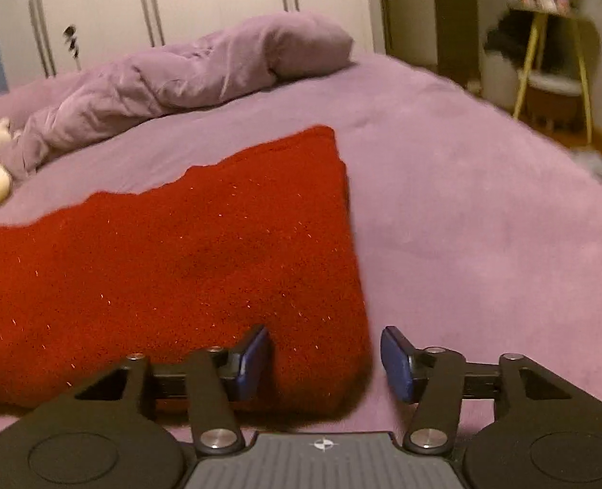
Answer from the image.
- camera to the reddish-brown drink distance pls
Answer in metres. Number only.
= not in view
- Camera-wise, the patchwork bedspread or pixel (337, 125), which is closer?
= not in frame
